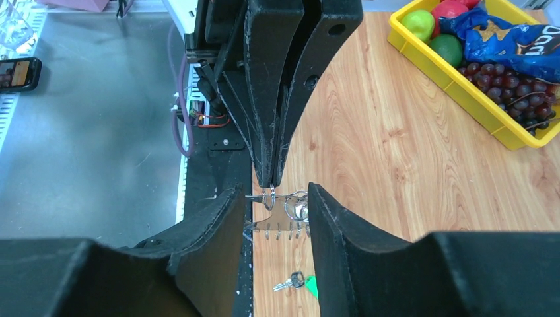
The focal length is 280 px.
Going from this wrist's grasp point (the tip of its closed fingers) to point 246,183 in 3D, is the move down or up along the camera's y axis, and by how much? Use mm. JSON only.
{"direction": "down", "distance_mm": 31}

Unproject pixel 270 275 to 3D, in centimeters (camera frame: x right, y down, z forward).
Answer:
(-1.1, 19.3, 45.9)

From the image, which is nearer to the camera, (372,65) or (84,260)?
(84,260)

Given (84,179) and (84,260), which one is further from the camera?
(84,179)

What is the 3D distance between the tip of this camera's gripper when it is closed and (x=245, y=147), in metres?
0.389

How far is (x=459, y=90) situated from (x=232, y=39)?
56.8 cm

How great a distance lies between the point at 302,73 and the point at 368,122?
45.8 cm

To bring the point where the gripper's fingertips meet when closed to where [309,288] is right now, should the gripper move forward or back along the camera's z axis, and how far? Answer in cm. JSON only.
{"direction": "forward", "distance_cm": 30.2}

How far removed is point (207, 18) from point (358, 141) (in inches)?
18.02

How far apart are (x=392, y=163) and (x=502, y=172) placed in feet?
0.690

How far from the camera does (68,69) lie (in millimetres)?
592

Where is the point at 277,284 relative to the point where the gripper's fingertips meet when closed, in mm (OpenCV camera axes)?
(7, 188, 305)

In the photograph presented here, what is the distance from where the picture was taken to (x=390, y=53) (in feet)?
2.051

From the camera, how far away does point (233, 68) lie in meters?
0.168

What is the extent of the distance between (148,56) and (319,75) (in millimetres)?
579

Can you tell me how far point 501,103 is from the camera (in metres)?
0.521

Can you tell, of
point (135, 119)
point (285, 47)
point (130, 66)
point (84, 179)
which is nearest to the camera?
point (285, 47)

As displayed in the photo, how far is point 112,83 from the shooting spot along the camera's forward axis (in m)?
0.581

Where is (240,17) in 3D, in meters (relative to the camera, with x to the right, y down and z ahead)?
(-0.016, -0.060, 0.121)

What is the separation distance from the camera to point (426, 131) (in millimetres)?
558

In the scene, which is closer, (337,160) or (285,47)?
(285,47)

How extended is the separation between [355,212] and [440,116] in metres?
0.274

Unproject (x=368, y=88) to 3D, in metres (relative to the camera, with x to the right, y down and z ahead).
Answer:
(0.191, -0.144, 0.592)

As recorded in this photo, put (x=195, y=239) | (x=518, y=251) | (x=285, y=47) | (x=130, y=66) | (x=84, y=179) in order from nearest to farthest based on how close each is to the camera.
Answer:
(x=518, y=251), (x=195, y=239), (x=285, y=47), (x=84, y=179), (x=130, y=66)

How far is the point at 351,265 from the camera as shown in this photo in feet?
0.203

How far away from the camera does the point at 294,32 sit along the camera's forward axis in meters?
0.114

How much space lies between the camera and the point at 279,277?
459mm
